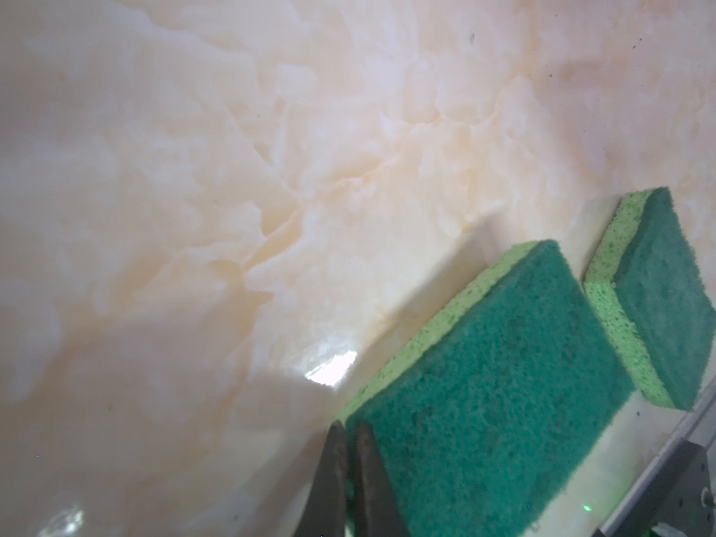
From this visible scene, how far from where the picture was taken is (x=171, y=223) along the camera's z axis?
0.255 feet

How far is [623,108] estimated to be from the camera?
186 millimetres

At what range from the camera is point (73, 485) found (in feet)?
0.227

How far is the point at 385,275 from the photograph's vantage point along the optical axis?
10.9 cm

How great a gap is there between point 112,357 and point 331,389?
6.0 cm

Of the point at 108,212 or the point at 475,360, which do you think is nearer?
the point at 108,212

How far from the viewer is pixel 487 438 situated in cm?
9.8

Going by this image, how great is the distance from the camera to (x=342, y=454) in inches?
3.12

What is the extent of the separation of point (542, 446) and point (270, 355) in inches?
3.90

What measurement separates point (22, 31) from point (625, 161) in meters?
0.269

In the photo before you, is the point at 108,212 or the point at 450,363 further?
the point at 450,363

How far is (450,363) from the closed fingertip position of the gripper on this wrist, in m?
0.038

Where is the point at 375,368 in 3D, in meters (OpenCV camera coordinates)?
(0.006, 0.033, 0.107)

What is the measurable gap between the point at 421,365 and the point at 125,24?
0.381 ft

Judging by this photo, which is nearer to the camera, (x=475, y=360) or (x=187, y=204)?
(x=187, y=204)

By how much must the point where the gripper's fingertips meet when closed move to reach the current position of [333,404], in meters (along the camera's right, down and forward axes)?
(-0.006, -0.008, 0.004)

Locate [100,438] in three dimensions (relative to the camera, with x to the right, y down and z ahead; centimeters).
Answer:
(-6.3, 3.9, 7.2)

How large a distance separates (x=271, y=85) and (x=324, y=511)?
0.103m

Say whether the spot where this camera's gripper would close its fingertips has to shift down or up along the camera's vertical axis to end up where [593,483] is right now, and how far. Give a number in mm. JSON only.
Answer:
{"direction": "down", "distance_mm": 66}

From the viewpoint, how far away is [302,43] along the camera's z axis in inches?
3.65

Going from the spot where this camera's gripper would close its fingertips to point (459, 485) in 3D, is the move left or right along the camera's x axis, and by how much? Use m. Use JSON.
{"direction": "right", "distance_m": 0.033}

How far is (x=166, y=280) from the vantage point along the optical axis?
7.7cm

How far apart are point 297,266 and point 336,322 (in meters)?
0.022

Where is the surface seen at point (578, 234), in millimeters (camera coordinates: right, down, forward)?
(119, -17, 166)

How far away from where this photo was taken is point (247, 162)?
0.282 ft
